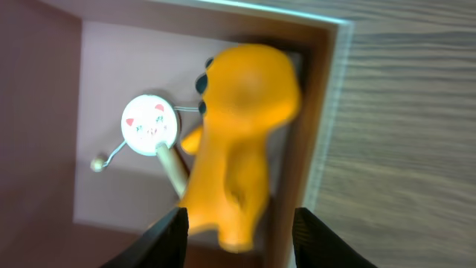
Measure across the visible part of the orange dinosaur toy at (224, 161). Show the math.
Real span ≈ 13.1 cm
Opposite edges: (202, 230), (264, 45)
Span in pixels = √((264 - 202)² + (230 - 45)²) = 195 px
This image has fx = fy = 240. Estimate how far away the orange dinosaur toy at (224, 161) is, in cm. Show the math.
Depth = focal length · real span / span in pixels = 240 · 13.1 / 195 = 16.1 cm
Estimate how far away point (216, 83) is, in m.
0.152
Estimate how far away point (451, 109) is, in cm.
20.1
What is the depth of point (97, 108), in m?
0.216
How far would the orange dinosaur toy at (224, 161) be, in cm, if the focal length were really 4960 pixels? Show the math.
Depth = focal length · real span / span in pixels = 4960 · 13.1 / 195 = 333.2 cm
